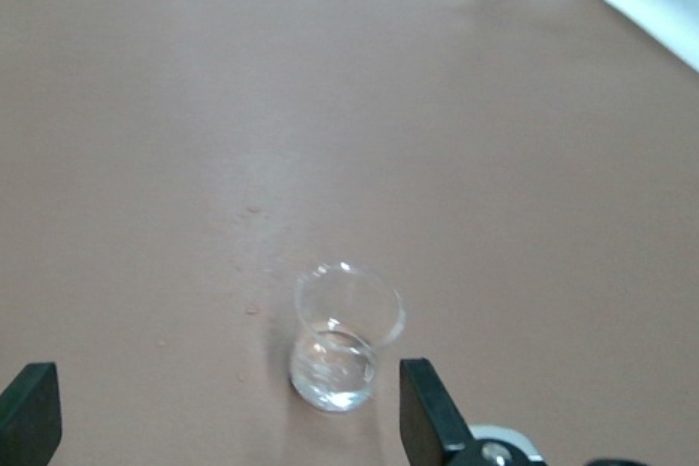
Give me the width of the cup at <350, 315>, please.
About 0.052m
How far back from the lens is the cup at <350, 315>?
About 0.336m
